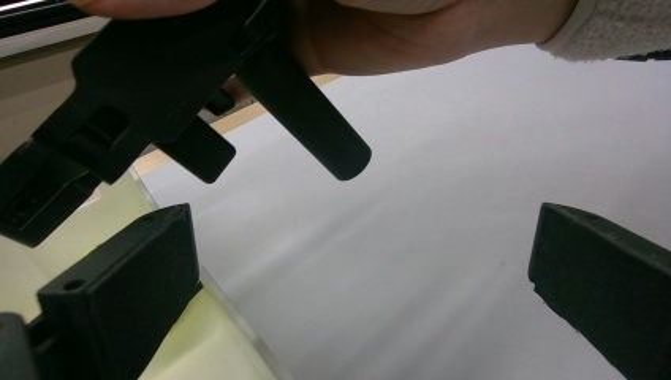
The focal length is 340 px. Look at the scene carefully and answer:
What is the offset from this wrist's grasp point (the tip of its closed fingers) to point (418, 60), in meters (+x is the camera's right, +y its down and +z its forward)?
(0.023, -0.058, 0.019)

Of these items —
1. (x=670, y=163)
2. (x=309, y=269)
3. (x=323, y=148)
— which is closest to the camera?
(x=323, y=148)

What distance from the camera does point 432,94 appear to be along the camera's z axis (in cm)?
45.5

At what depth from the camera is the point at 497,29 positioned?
0.127 m

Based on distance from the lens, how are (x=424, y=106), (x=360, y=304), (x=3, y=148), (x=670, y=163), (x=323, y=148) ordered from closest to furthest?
(x=323, y=148)
(x=360, y=304)
(x=670, y=163)
(x=424, y=106)
(x=3, y=148)

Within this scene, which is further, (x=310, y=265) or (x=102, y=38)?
(x=310, y=265)

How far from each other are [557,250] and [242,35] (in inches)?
4.13

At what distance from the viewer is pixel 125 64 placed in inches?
3.69

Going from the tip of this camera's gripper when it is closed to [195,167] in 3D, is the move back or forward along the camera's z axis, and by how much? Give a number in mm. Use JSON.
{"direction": "forward", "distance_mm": 22}

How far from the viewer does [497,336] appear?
195 mm

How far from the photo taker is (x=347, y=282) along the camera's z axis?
0.239 m

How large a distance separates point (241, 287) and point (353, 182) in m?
0.140

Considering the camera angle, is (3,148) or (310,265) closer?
(310,265)

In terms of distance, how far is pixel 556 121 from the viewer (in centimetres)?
36.3

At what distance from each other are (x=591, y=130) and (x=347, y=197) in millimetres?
257

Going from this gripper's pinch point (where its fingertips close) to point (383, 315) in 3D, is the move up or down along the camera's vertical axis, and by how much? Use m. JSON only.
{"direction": "down", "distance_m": 0.071}

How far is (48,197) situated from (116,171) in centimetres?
3.3

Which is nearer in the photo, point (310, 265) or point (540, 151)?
point (310, 265)

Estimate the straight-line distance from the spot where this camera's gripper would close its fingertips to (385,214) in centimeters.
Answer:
17.7

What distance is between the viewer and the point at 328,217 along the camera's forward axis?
0.295 metres

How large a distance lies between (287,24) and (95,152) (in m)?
0.089

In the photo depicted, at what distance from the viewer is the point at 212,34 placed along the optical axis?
10.0 cm

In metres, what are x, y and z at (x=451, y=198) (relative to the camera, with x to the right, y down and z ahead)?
(0.099, 0.007, 0.292)

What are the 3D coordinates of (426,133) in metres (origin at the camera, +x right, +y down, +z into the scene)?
(0.100, -0.062, 0.379)

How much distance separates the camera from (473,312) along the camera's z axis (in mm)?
208

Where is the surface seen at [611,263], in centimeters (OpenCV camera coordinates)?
(5.6, 1.5, 6.9)

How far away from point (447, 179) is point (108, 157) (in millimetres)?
271
